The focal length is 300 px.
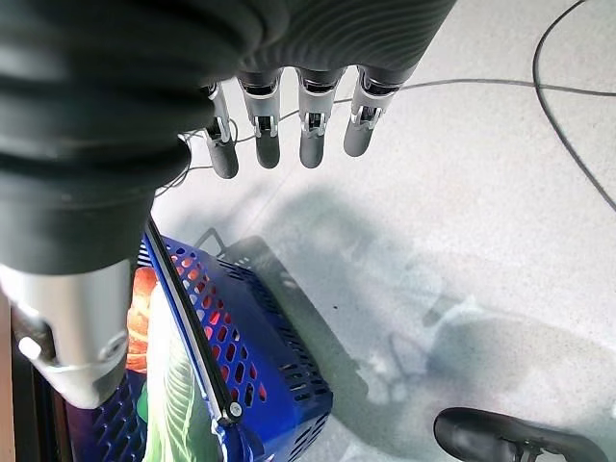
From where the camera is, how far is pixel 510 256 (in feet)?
1.71

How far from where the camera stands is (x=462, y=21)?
2.236 ft

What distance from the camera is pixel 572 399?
440 millimetres

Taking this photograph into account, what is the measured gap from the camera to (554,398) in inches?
17.72

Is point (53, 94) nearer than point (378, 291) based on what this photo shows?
Yes

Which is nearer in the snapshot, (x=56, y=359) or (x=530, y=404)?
(x=56, y=359)

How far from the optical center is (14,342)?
0.45 m

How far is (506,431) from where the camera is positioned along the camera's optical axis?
0.44 m

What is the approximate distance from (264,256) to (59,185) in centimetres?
76.1

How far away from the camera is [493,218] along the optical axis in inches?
21.61

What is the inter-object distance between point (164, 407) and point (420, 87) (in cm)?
77.7

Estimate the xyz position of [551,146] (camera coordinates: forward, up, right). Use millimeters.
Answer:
(533, 174, 455)

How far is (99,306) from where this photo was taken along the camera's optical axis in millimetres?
64

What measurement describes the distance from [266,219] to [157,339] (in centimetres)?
48.7

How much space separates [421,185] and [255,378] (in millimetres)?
498

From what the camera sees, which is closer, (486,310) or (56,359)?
(56,359)

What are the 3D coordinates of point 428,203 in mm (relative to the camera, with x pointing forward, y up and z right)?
(613, 85, 274)
